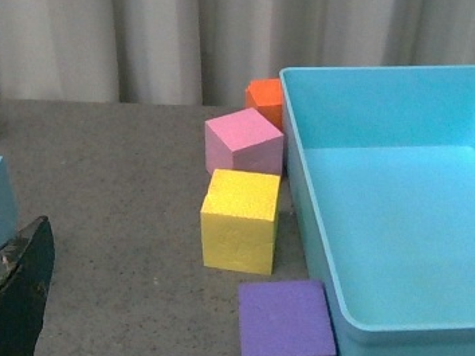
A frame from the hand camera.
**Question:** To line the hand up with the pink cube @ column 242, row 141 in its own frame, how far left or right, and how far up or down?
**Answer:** Move the gripper 1.4 centimetres right and 21.3 centimetres down.

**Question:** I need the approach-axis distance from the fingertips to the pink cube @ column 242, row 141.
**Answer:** Something like 35.5 centimetres.

